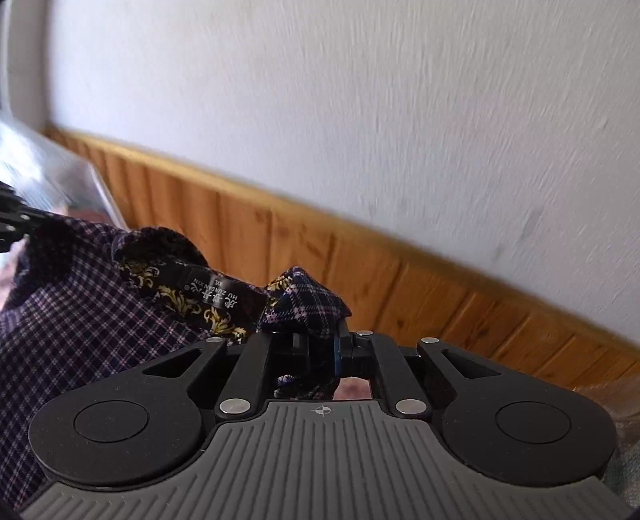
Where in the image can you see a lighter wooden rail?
(248,188)

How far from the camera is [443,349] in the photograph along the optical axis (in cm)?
8.8

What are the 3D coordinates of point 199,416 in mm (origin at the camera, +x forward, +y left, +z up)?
(54, 27, -31)

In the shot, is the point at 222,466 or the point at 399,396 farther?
the point at 399,396

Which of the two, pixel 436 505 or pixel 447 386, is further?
pixel 447 386

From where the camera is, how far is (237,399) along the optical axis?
0.062 metres

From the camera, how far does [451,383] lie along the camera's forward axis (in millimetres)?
67

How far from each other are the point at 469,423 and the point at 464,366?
0.030 meters

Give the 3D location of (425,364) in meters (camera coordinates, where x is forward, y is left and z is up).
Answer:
(0.086, -0.031, -0.029)

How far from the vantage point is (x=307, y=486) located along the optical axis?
0.133ft

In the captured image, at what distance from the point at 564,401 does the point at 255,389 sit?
0.078 m

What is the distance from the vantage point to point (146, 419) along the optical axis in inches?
1.96

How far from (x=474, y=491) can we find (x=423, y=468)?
1.1cm

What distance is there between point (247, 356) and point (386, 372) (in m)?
0.040

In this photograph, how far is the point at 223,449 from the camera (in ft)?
0.155

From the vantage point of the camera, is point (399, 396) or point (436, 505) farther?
point (399, 396)

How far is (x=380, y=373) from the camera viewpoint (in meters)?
0.076

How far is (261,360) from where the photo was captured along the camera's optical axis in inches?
3.24
